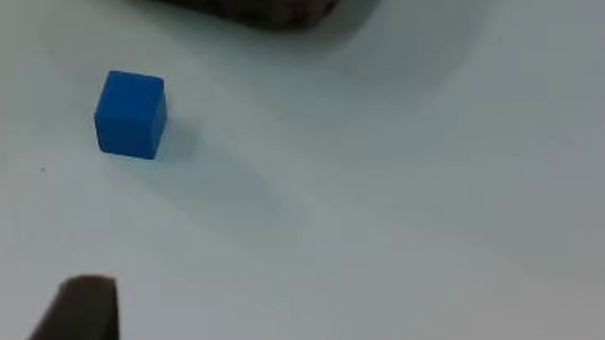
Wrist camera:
Q1. What depth does the camera see the small blue block at pixel (131, 115) at in cm?
A1. Close to 46 centimeters.

Q2. What's the small blue block at pixel (131, 115)'s width in cm?
A2. I'd estimate 3 centimeters.

